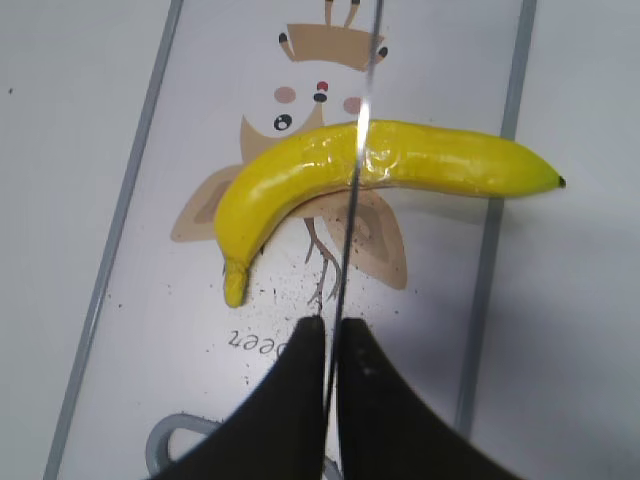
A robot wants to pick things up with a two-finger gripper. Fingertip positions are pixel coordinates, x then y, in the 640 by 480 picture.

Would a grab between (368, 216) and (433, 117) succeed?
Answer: Yes

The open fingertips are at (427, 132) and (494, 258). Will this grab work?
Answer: No

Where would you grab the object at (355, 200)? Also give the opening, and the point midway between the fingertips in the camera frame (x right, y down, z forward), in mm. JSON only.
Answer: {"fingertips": [[338, 116], [376, 217]], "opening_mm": 62, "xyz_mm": [19, -33, 273]}

